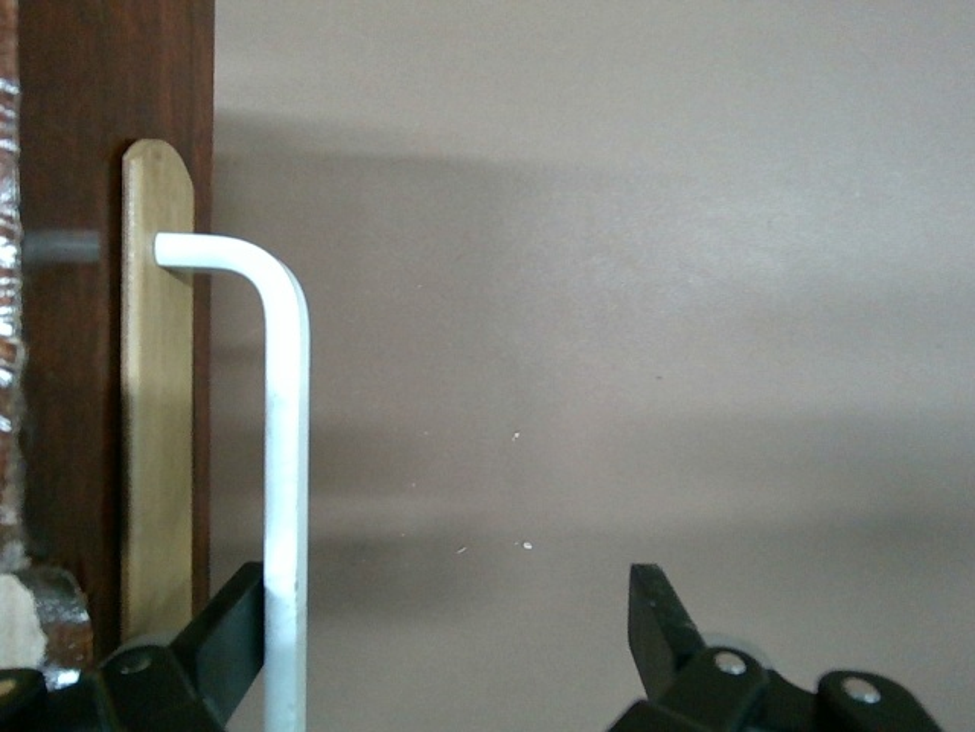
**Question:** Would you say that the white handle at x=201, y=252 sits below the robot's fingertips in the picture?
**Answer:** no

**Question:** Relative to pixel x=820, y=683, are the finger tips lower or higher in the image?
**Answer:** higher

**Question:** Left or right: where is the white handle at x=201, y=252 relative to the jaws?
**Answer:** left

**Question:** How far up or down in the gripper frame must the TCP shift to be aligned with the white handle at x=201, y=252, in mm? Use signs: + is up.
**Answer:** 92

